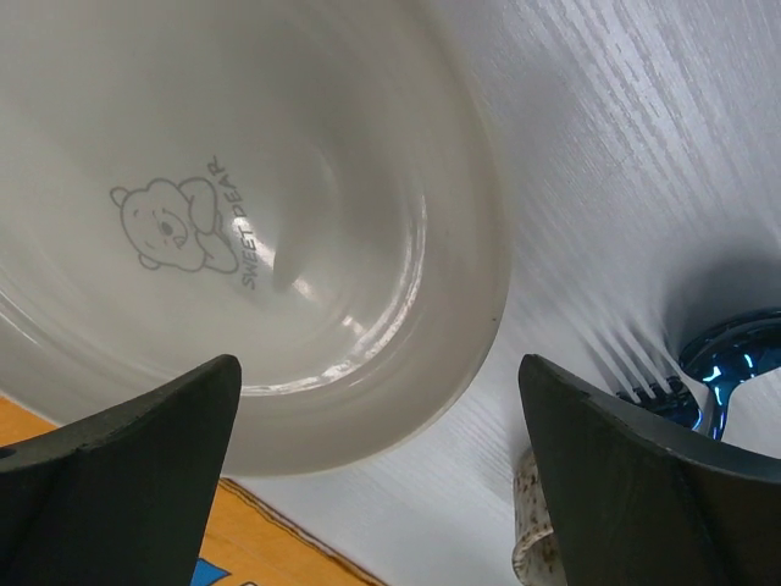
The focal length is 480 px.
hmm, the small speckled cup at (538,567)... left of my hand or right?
Right, no doubt.

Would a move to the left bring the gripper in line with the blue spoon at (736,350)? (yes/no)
No.

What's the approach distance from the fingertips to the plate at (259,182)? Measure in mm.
About 39 mm, forward only.

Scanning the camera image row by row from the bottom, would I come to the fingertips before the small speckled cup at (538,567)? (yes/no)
No.

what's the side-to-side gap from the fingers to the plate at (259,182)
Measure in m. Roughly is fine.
Just about 0.04 m left.

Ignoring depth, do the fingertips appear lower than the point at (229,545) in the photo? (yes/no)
No.

